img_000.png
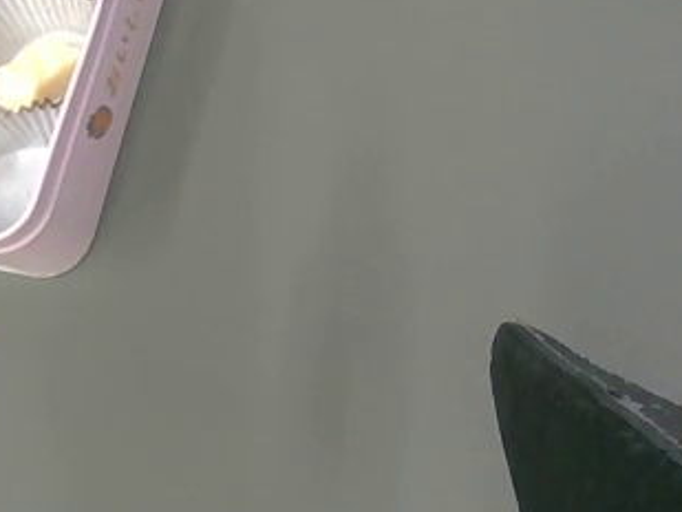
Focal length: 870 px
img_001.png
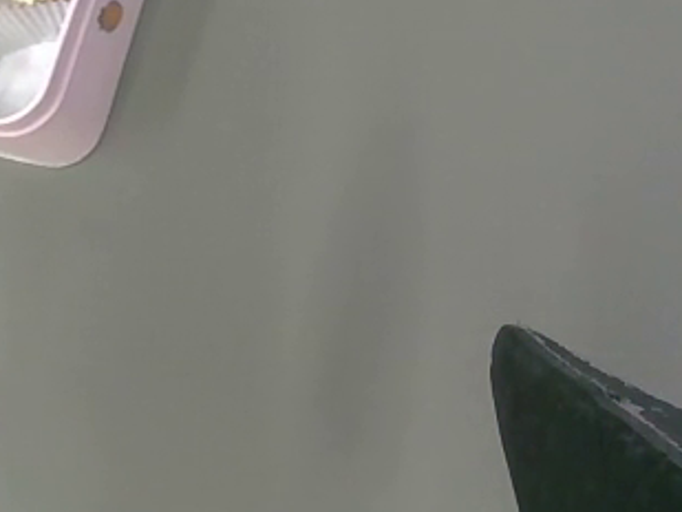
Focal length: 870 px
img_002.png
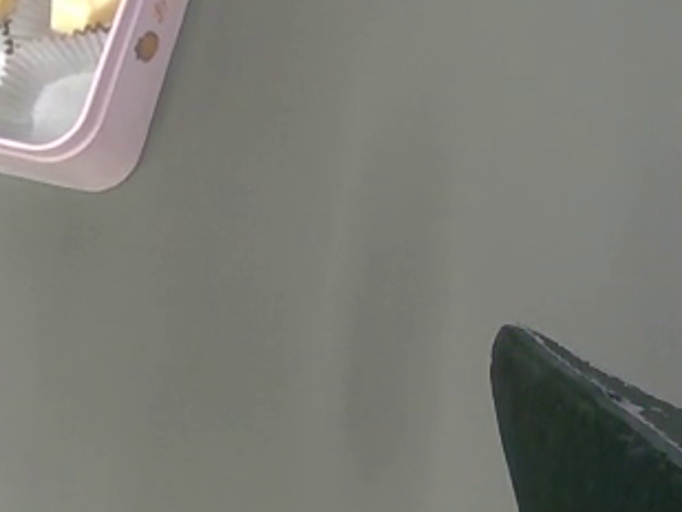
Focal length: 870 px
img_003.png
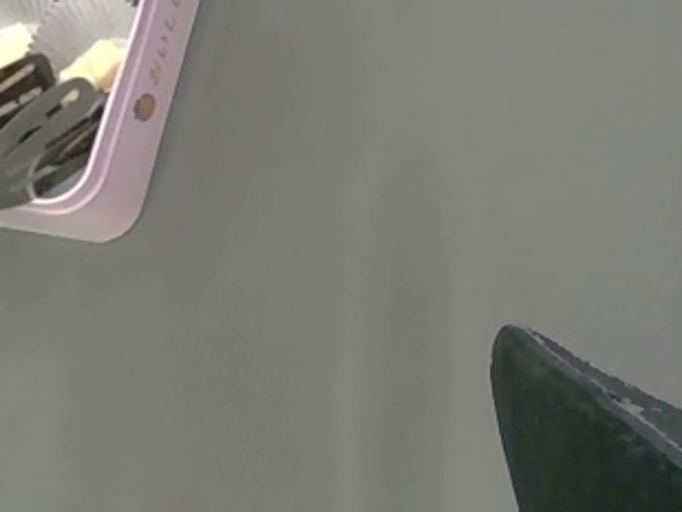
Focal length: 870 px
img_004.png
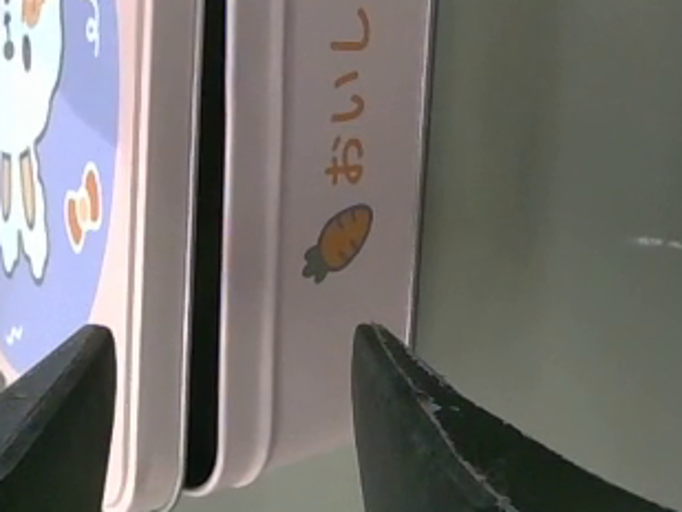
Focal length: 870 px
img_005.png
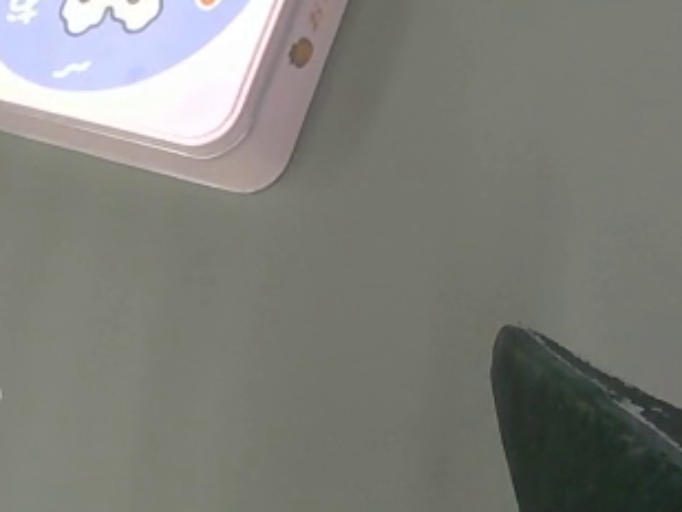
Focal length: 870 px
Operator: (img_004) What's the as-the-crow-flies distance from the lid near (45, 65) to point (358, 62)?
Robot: approximately 7.3 centimeters
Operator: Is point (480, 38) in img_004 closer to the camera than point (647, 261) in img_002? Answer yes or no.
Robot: yes
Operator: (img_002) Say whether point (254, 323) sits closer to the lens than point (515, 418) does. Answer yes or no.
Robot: no
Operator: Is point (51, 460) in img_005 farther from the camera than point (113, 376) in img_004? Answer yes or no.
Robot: yes
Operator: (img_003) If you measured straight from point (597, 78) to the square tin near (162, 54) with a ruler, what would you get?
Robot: approximately 19.6 centimeters
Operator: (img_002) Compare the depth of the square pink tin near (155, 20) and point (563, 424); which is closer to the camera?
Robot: point (563, 424)
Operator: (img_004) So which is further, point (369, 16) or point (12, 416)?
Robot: point (369, 16)
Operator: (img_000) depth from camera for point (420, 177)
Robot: approximately 33.7 centimeters
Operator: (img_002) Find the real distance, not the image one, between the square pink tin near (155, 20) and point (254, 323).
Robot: approximately 13.2 centimeters
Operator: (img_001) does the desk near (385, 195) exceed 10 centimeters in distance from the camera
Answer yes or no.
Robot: yes
